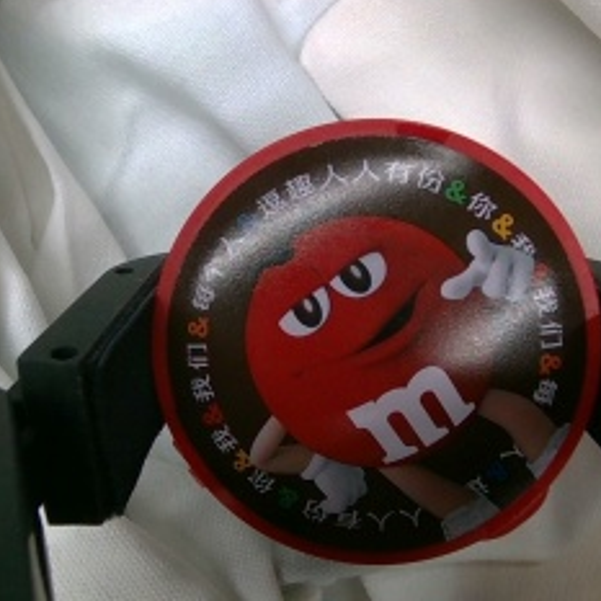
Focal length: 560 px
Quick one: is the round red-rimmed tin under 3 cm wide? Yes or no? no
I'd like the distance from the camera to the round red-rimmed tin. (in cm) approx. 6.7 cm
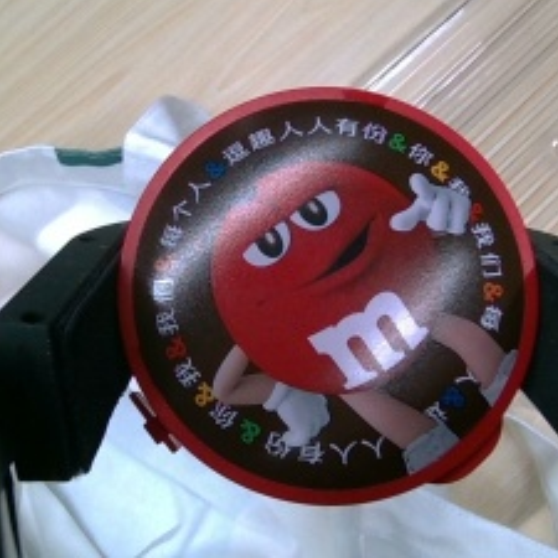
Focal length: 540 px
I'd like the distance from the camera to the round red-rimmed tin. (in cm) approx. 8.6 cm
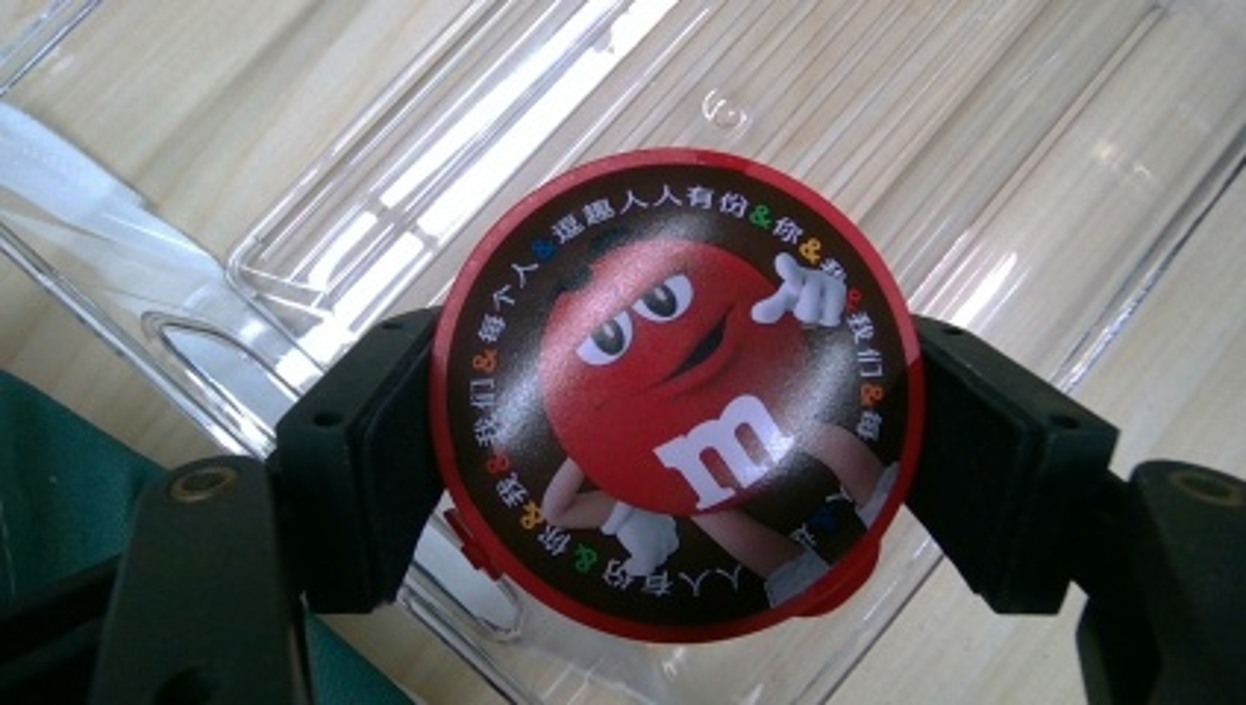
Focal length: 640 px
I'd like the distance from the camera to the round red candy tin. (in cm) approx. 8.2 cm
